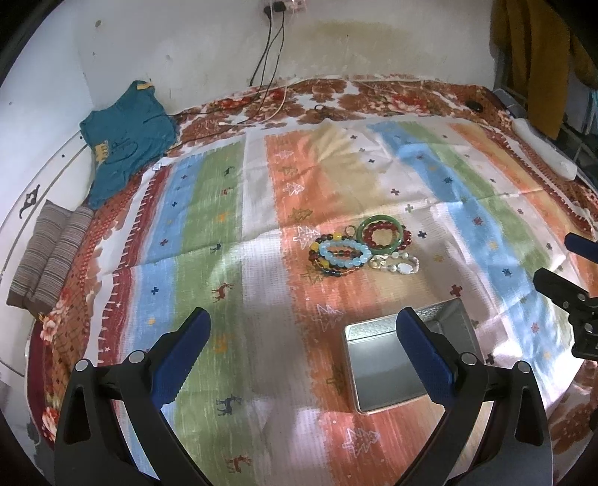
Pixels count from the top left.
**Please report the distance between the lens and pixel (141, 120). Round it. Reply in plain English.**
That's 64 cm.

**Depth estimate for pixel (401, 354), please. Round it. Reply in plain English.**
It's 24 cm away.

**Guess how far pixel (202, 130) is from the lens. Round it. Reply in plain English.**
It's 69 cm away.

